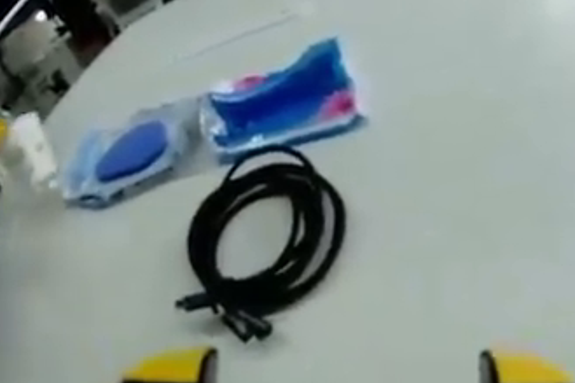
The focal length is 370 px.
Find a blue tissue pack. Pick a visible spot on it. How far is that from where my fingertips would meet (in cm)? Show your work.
Where the fingertips would meet: at (371, 343), depth ≈ 12.8 cm
Blue tissue pack: at (303, 102), depth ≈ 29.8 cm
Forward = object depth - fingertip depth = 29.8 - 12.8 = 17.0 cm
Right of the fingertips ≈ -4.2 cm
Down from the fingertips ≈ -13.2 cm
Straight-line distance = sqrt(forward^2 + right^2 + down^2) = sqrt(17.0^2 + (-4.2)^2 + (-13.2)^2) = 21.9 cm
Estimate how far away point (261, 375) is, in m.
0.170
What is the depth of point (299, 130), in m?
0.280
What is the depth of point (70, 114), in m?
0.617
